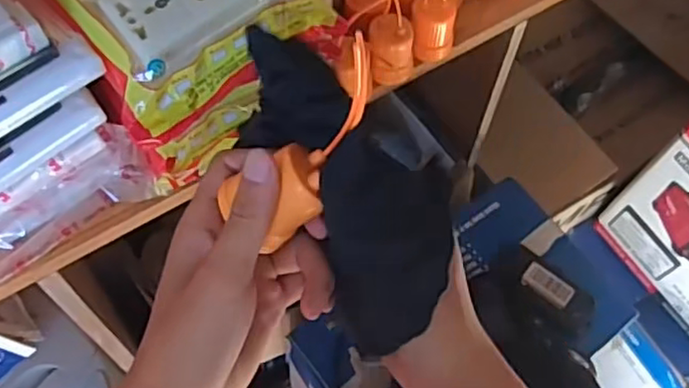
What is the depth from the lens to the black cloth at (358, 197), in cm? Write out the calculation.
Edges: (248, 27), (427, 326)
Physical span across the line of sight: about 17.6 cm
Apparent span = sqrt((427 - 248)^2 + (326 - 27)^2) = 348 px
Focal length: about 650 px
Depth = focal length * physical span / apparent span = 650 * 17.6 / 348 = 32.9 cm
